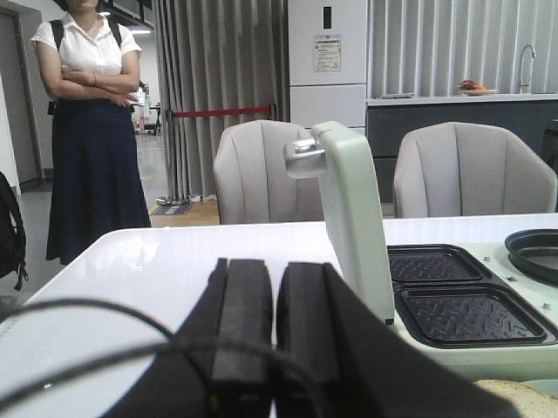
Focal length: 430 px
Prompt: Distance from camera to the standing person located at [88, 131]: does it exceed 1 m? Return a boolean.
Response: True

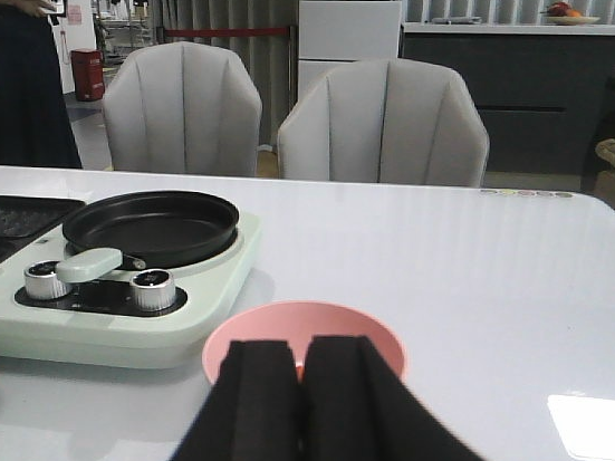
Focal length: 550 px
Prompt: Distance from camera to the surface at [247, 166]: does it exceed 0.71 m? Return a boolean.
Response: True

